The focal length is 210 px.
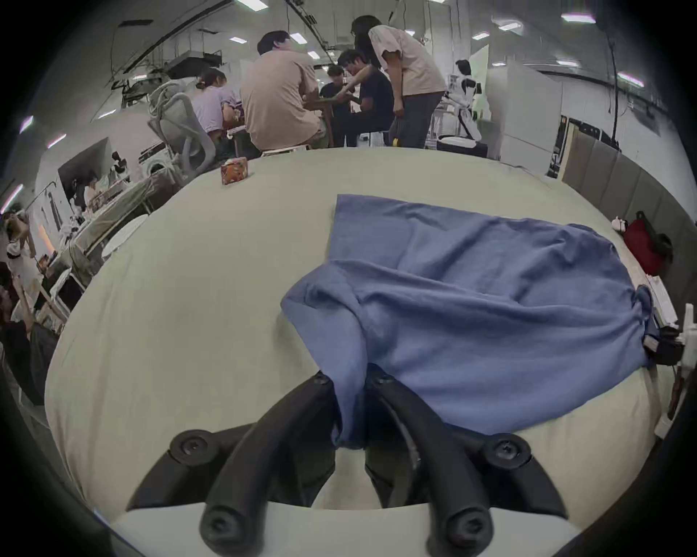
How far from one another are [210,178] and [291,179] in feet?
1.59

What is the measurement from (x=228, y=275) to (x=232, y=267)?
0.64 inches

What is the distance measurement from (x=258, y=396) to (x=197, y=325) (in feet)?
0.42

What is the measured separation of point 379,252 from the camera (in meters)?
0.24

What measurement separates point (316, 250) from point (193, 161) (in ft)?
4.75

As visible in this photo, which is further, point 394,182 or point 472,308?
point 394,182

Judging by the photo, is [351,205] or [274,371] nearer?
[274,371]

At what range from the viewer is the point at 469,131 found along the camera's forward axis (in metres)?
2.01

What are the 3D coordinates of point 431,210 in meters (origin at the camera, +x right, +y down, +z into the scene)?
(0.135, -0.113, 0.309)

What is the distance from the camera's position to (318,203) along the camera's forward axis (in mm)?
391

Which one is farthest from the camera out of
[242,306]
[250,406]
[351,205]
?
[351,205]

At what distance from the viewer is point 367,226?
0.933 feet

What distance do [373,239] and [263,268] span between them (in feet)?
0.50

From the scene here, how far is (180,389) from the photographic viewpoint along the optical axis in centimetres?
14.8

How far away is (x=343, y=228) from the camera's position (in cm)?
29.2

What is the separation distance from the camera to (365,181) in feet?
1.50

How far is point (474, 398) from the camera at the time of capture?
0.12m

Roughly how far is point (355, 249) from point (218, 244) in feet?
0.83

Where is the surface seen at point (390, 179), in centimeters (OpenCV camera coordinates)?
(10.2, -24.8, 46.6)

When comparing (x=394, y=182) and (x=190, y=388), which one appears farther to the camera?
(x=394, y=182)

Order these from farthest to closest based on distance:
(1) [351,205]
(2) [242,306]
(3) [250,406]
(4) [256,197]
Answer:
(4) [256,197], (1) [351,205], (2) [242,306], (3) [250,406]

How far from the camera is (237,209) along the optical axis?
411 mm

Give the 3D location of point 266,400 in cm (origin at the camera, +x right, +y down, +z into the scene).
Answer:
(-7.1, 10.5, 14.9)
